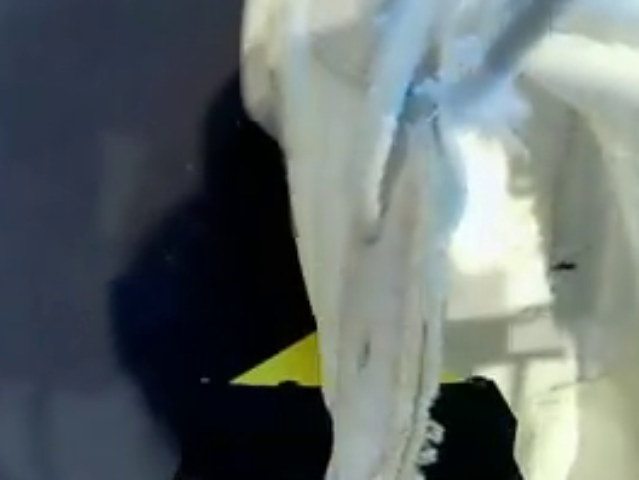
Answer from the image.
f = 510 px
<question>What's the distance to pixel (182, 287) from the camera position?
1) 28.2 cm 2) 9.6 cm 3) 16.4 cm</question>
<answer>3</answer>
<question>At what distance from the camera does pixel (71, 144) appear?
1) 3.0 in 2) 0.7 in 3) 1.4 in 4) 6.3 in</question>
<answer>4</answer>
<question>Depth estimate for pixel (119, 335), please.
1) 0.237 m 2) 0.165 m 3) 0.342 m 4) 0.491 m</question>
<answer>2</answer>
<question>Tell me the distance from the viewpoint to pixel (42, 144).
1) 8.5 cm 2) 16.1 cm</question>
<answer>2</answer>
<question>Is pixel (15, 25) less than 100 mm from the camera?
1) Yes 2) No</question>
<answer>2</answer>
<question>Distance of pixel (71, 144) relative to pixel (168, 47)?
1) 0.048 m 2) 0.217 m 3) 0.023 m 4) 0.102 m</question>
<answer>1</answer>
